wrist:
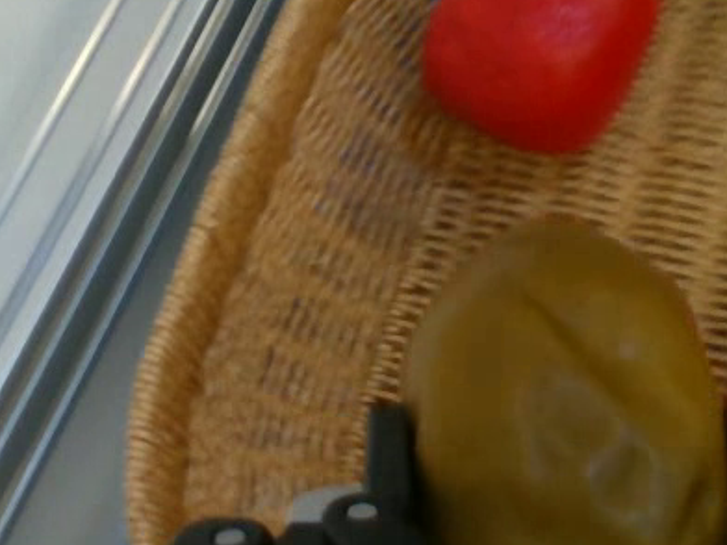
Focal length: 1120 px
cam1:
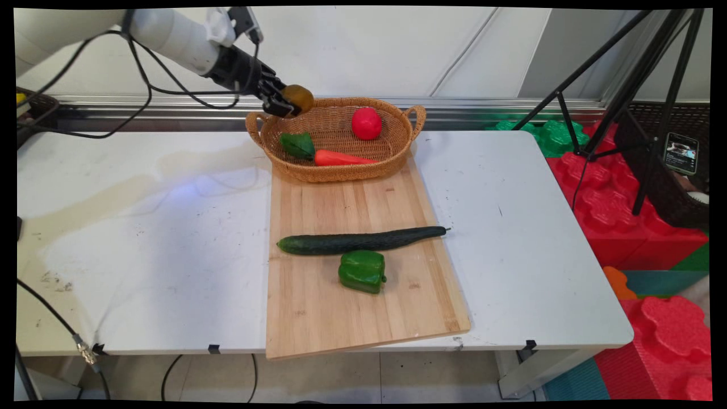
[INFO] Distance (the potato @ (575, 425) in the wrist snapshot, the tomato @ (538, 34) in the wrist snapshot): 8.0 inches
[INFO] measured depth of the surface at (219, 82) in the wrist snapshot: 19.7 inches
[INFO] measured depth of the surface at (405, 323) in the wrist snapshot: 14.9 inches
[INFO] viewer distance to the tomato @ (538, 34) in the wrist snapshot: 13.2 inches
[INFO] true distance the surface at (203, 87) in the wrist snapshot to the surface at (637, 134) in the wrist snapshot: 7.9 inches
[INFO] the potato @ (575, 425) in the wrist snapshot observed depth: 6.1 inches
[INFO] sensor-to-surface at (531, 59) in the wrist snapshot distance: 13.3 inches
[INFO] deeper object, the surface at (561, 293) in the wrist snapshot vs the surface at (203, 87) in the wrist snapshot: The surface at (203, 87) in the wrist snapshot
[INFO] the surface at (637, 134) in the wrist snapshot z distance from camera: 15.3 inches
